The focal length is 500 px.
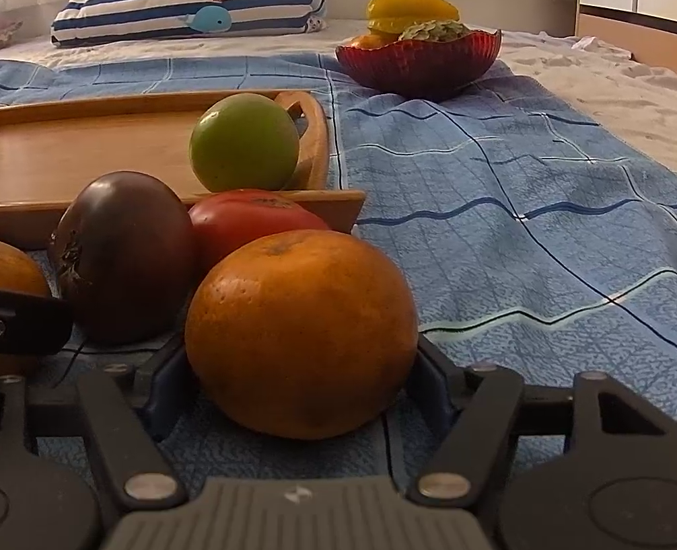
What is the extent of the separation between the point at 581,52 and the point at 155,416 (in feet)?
4.074

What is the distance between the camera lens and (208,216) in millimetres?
182

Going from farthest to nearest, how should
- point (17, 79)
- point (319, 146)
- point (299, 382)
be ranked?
point (17, 79) → point (319, 146) → point (299, 382)

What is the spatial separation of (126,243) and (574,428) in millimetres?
140

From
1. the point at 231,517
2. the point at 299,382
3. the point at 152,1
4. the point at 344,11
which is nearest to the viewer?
the point at 231,517

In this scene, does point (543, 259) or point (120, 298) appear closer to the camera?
point (120, 298)

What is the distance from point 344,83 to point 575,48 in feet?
2.789

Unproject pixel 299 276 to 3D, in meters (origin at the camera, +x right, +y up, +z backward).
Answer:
(-0.009, 0.000, -0.114)

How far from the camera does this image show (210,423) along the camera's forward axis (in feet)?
0.458

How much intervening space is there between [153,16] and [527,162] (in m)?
1.053

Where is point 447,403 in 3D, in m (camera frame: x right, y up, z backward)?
(0.022, -0.026, -0.097)

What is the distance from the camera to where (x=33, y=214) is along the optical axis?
0.215m

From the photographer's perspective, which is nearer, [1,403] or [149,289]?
[1,403]

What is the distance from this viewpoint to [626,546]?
0.045 metres

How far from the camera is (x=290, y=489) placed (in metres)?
0.059

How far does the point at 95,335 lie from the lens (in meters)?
0.163

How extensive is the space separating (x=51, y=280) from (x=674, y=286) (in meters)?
0.271

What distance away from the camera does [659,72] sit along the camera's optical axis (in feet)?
2.849

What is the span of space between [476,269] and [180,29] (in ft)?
3.617

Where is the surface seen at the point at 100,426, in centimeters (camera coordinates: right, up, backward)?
(-3.7, -2.5, -7.1)

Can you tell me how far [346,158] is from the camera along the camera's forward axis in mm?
341

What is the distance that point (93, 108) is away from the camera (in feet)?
1.353

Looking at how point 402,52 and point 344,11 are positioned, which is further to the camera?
point 344,11
